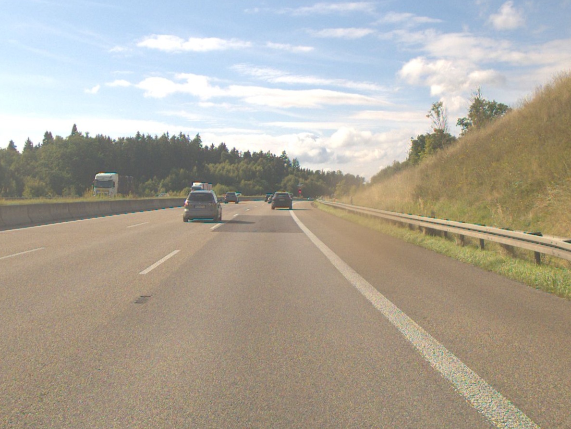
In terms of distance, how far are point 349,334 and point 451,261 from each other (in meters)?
9.90

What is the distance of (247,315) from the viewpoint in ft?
32.3

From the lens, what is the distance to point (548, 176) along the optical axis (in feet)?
83.3

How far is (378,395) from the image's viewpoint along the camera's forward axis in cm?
605

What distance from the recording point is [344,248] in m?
21.5

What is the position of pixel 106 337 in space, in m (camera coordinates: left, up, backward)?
(1.87, -1.23, -8.15)

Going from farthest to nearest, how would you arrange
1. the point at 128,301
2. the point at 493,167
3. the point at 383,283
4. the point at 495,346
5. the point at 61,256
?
1. the point at 493,167
2. the point at 61,256
3. the point at 383,283
4. the point at 128,301
5. the point at 495,346

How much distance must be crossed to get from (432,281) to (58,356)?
7910mm

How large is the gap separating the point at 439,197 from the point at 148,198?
136 feet

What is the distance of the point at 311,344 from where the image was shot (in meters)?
7.98

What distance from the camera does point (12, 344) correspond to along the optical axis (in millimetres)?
7758

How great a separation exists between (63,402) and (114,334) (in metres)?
2.69

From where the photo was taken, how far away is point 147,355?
7.37 meters

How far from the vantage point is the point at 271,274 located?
47.9 ft

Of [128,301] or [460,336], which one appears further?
[128,301]

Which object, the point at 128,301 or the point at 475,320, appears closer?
the point at 475,320

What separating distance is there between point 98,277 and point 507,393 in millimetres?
9231

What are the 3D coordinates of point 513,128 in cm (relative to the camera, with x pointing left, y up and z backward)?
(-1307, 470, -4440)

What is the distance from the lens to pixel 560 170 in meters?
25.7

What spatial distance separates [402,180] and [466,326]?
4614 centimetres

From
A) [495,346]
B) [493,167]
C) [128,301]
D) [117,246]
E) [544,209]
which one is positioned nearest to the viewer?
[495,346]

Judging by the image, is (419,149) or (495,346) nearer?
(495,346)

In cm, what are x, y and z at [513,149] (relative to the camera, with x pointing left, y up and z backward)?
(-1136, 310, -3865)
